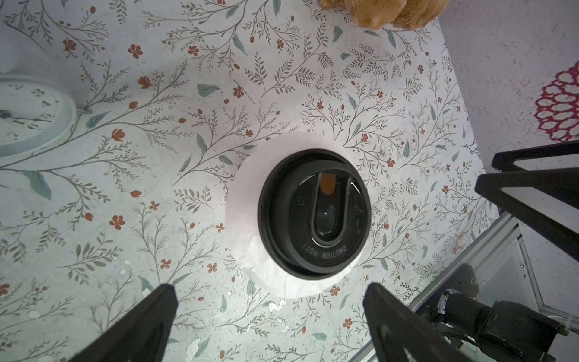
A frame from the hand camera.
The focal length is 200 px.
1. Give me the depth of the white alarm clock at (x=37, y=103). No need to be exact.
around 19 cm
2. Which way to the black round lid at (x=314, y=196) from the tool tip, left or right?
right
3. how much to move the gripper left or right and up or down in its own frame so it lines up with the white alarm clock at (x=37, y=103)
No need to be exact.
left: 23 cm, up: 6 cm
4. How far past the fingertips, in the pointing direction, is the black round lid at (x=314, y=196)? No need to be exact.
around 5 cm
